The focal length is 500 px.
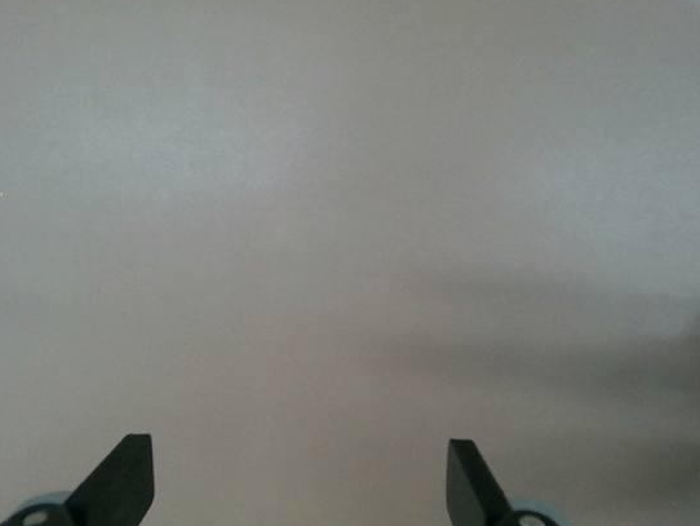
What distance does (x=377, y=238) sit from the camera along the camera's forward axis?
0.61 m

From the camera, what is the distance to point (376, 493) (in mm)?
646

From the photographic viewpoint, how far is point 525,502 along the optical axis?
0.65m

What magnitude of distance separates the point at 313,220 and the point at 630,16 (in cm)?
43.8

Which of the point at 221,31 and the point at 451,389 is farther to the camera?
the point at 451,389

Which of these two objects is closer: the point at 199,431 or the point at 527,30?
the point at 527,30

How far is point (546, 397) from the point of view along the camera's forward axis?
639 mm

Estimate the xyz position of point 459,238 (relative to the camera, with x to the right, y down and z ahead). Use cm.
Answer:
(13.3, -3.0, 61.7)

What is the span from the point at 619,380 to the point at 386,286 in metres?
0.32

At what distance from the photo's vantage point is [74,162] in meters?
0.60

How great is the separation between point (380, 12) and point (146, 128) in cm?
30.8

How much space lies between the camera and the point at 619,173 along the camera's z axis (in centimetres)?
61.4

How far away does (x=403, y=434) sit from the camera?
2.098 feet

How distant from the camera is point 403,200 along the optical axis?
612mm

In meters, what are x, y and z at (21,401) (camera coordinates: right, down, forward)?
(-0.428, 0.180, 0.626)

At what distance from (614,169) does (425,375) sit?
0.34 m

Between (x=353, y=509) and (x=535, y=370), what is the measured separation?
0.978 feet

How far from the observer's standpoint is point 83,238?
608 mm

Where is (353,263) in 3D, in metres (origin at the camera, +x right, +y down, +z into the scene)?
(0.004, 0.000, 0.617)

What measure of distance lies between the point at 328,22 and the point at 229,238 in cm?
28.0
